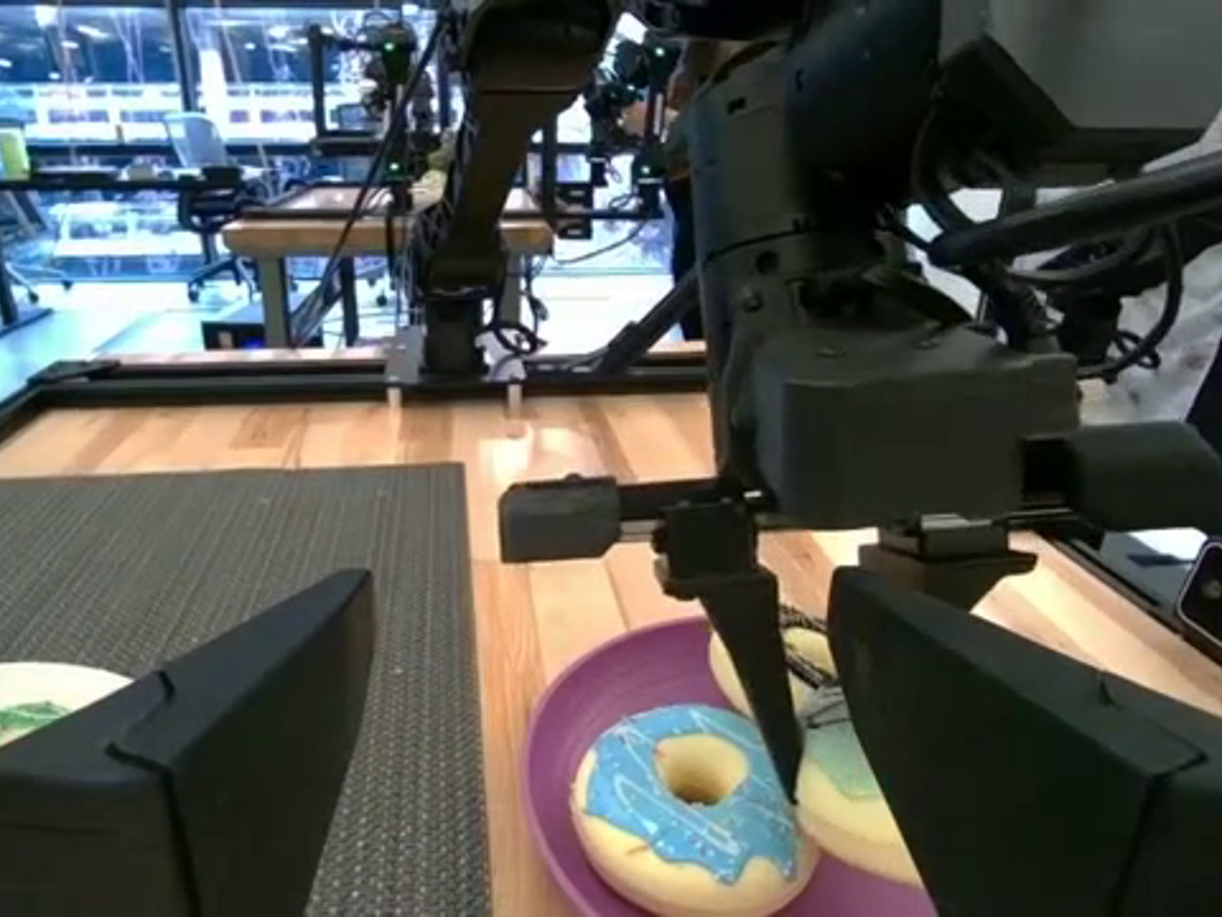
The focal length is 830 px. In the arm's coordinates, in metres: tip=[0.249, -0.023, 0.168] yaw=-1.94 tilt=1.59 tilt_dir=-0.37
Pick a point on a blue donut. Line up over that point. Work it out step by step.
Blue donut: pixel (688, 803)
Spot straight below the gripper: below the picture
Gap right in the picture ≈ 0.043 m
Gap up in the picture ≈ 0.135 m
Picture right, in the arm's axes = (cos(yaw), sin(yaw)) = (cos(-1.94), sin(-1.94)) = (-0.361, -0.933)
Picture up, in the arm's axes = (-sin(yaw), cos(yaw)) = (0.933, -0.361)
Move = gap right × picture right + gap up × picture up = 0.043 × (-0.361, -0.933) + 0.135 × (0.933, -0.361) = (0.110, -0.089) m
New position = tip + move = (0.249, -0.023) + (0.110, -0.089) = (0.359, -0.112) m
Distance to move = √(0.110² + (-0.089)²) = 0.141 m
Lined up before moving (within 0.02 m)? 0.141 ≥ 0.02, so no
